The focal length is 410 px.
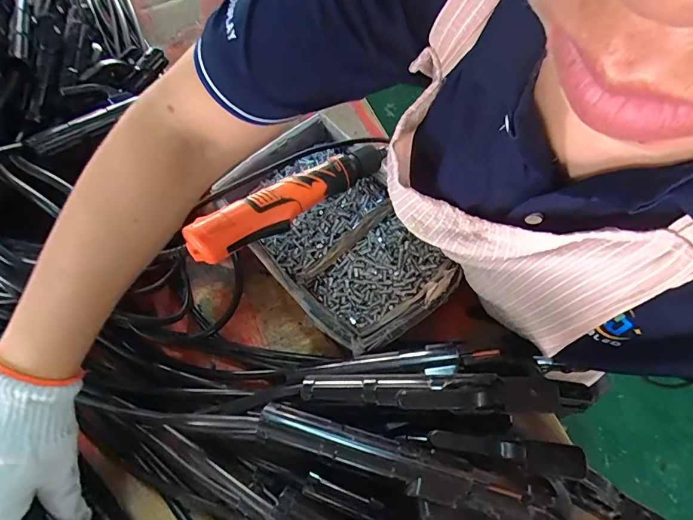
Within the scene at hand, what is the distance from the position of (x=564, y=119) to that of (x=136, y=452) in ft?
1.40

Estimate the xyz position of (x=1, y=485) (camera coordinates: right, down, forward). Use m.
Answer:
(-0.228, 0.149, 0.273)

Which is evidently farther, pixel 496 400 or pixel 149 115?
pixel 496 400

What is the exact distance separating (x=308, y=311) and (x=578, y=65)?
33.8 centimetres

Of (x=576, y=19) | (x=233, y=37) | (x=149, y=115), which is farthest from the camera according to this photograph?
(x=149, y=115)

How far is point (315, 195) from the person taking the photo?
0.43m

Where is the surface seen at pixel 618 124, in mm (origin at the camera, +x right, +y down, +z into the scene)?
(62, -31, 94)

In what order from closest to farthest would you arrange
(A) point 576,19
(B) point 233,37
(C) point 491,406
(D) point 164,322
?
(A) point 576,19
(B) point 233,37
(C) point 491,406
(D) point 164,322

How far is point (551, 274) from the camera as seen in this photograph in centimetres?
27.2

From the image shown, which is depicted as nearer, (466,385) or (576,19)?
(576,19)

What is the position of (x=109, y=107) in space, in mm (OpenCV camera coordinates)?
(-285, -183, 496)

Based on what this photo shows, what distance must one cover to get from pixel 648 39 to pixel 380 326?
345 mm

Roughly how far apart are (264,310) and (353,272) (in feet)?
0.36

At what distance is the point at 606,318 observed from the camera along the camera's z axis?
250mm

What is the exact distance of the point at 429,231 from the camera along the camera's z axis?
0.30 metres

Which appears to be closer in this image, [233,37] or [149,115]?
[233,37]

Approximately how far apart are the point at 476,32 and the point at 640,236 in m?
0.13

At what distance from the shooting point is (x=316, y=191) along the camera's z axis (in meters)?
0.43

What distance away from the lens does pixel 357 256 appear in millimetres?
457

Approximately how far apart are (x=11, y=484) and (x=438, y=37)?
1.298 feet

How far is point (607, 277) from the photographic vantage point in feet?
0.78

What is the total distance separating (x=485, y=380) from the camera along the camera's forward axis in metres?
0.31

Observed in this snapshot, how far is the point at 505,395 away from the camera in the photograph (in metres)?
0.32
